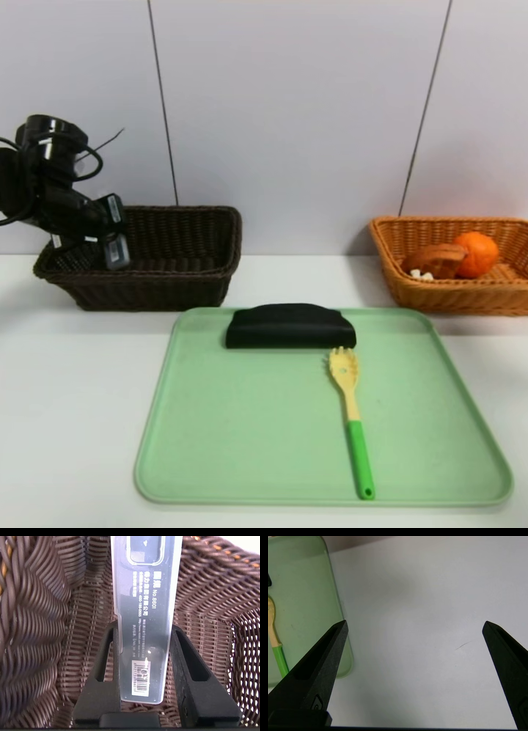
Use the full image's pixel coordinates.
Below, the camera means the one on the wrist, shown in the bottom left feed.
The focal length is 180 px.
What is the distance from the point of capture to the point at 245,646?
9.51 inches

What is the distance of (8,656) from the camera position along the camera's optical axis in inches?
3.80

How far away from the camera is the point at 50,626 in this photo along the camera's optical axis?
0.488 ft

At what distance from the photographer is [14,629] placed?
3.78 inches

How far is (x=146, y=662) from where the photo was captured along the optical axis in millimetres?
165

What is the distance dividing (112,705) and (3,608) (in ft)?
0.249

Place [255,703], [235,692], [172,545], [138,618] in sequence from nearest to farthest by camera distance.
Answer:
[172,545] → [138,618] → [255,703] → [235,692]

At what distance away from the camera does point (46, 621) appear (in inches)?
5.47

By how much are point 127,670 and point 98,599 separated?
85 millimetres

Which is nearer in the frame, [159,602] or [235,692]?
[159,602]

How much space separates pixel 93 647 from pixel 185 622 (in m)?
0.127

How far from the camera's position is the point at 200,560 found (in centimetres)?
14.5

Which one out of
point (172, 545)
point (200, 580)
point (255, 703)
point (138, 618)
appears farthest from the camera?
point (255, 703)

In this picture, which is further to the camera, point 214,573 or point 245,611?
point 245,611

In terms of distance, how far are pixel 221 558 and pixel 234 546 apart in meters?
0.012

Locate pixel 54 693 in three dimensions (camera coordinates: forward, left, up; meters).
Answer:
(0.167, 0.073, -0.059)

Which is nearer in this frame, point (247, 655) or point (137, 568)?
point (137, 568)

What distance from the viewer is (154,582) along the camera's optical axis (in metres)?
0.130

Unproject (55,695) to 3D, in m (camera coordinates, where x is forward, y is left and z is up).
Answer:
(0.168, 0.072, -0.060)

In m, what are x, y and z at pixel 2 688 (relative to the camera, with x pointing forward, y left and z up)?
(0.094, 0.070, -0.030)

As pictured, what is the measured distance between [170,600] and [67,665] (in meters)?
0.122

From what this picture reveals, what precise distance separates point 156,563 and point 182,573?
0.166 feet

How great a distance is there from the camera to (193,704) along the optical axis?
0.307 ft
